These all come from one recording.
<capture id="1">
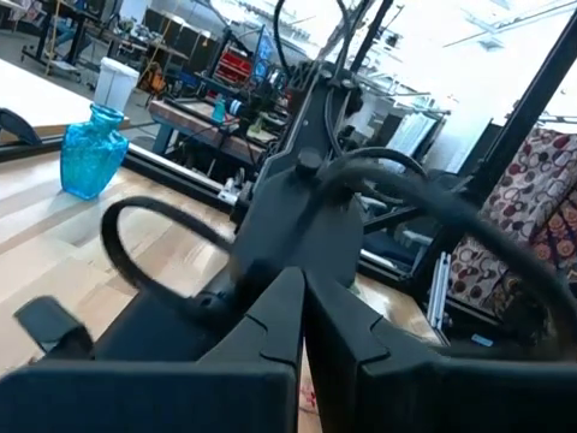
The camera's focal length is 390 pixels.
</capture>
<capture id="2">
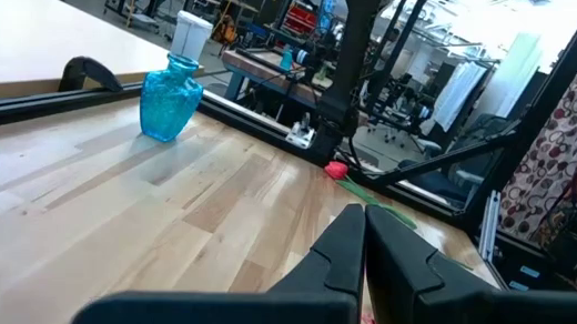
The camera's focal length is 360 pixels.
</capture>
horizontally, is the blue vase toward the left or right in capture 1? left
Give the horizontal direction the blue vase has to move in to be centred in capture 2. right
